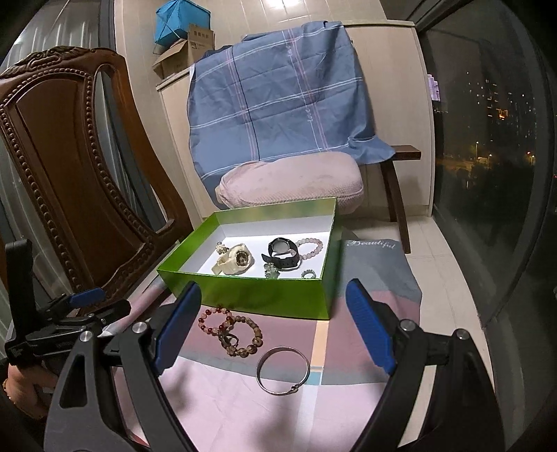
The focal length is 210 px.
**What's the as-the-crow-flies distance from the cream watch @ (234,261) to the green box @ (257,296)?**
11.5 cm

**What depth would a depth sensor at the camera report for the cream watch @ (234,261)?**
35.6 cm

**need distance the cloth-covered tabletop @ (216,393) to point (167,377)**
7.8 cm

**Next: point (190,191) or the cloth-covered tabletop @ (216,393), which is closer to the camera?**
The cloth-covered tabletop @ (216,393)

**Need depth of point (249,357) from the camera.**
22.2 cm

